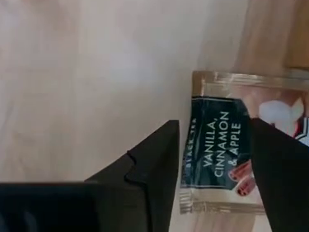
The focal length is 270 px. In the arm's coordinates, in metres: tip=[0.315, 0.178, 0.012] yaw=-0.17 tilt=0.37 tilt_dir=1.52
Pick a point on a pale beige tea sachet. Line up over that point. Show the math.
Pale beige tea sachet: at (216, 141)
Going straight down, the gripper lands at: (214, 127)
Gap right in the image ~ 0.001 m
Gap up in the image ~ -0.007 m
Image right, in the arm's axes = (cos(yaw), sin(yaw)) = (cos(-0.17), sin(-0.17)) = (0.986, -0.169)
Image up, in the arm's axes = (-sin(yaw), cos(yaw)) = (0.169, 0.986)
Move = gap right * image right + gap up * image up = 0.001 * (0.986, -0.169) + (-0.007) * (0.169, 0.986) = (0.000, -0.007) m
Target = tip + move = (0.315, 0.178) + (0.000, -0.007) = (0.315, 0.171) m
Distance to move = sqrt(0.000**2 + (-0.007)**2) = 0.007 m
Lined up before moving (within 0.02 m)? 0.007 < 0.02, so yes
